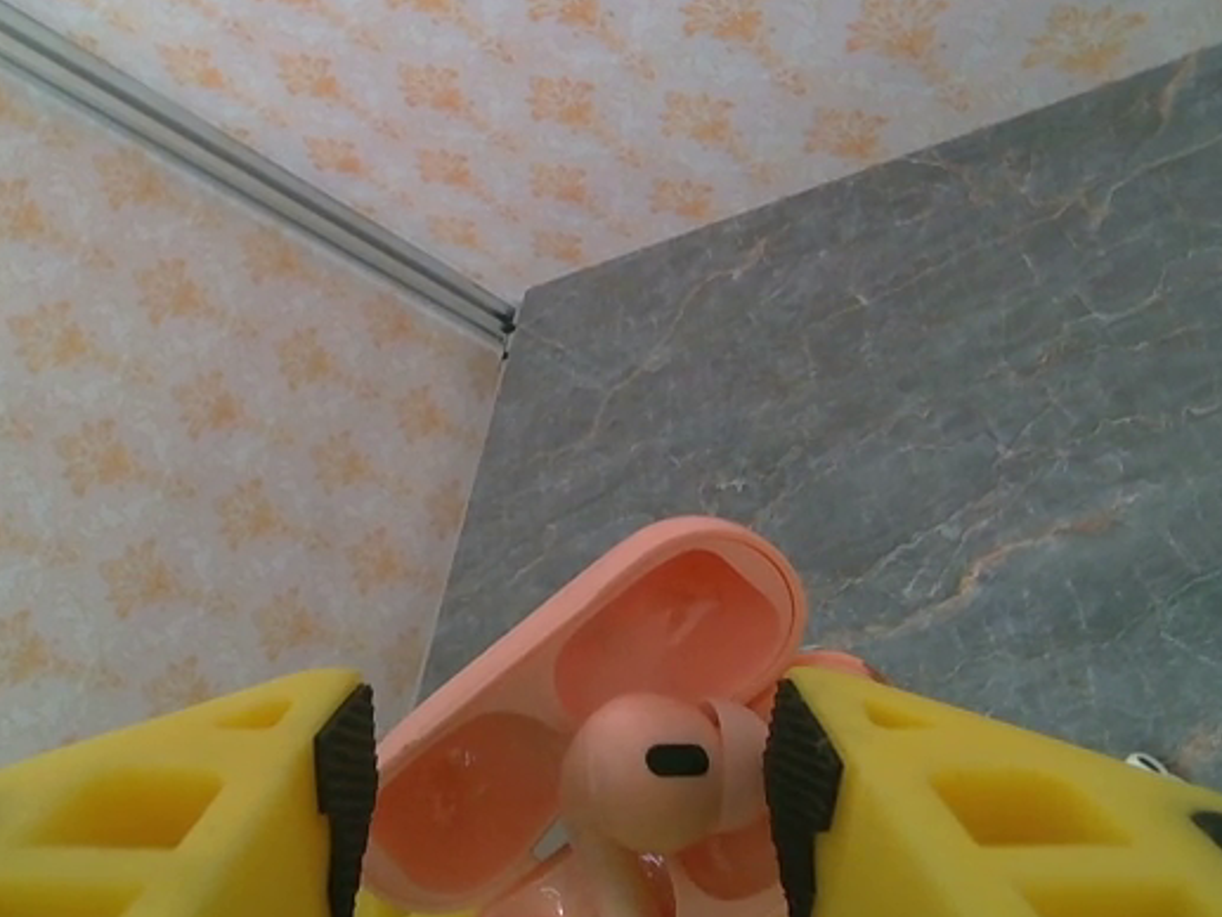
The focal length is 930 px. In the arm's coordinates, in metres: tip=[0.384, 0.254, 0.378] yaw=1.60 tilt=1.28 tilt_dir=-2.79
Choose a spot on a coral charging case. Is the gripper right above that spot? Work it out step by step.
Coral charging case: pixel (686, 613)
Going straight down, the gripper lands at: (684, 745)
Error right in the picture ≈ 0.006 m
Error up in the picture ≈ 0.012 m
Picture right, in the arm's axes = (cos(yaw), sin(yaw)) = (cos(1.60), sin(1.60)) = (-0.029, 1.000)
Picture up, in the arm's axes = (-sin(yaw), cos(yaw)) = (-1.000, -0.029)
Move = error right × picture right + error up × picture up = 0.006 × (-0.029, 1.000) + 0.012 × (-1.000, -0.029) = (-0.012, 0.006) m
Target = tip + move = (0.384, 0.254) + (-0.012, 0.006) = (0.372, 0.260) m
Length of the move = √((-0.012)² + 0.006²) = 0.013 m
Lined up (within 0.02 m)? 0.013 < 0.02, so yes
